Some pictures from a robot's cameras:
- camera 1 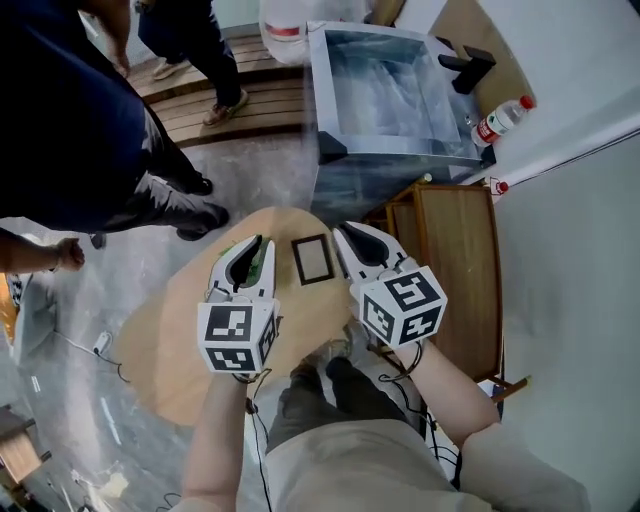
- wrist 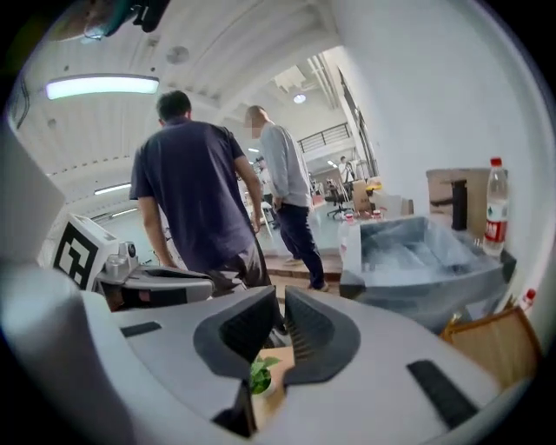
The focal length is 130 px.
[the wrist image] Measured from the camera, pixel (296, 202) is 94 centimetres away.
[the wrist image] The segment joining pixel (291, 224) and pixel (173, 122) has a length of 95 centimetres.
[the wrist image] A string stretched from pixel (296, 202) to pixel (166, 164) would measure 79 centimetres.
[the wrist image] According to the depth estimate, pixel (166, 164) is 40 centimetres from the camera.
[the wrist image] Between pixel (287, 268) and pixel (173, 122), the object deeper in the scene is pixel (287, 268).
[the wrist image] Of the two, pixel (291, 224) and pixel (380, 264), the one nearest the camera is pixel (380, 264).
